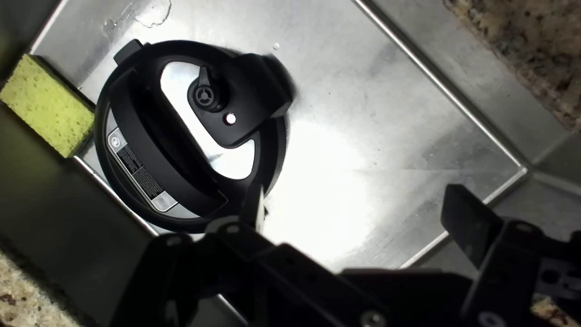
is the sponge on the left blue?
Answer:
no, it's yellow
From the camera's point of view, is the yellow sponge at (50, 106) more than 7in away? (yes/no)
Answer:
Yes.
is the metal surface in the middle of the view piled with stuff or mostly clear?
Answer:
It's mostly clear, with bare metal showing across most of it.
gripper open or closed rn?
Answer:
open
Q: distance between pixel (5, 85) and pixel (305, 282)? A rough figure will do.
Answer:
About 20in.
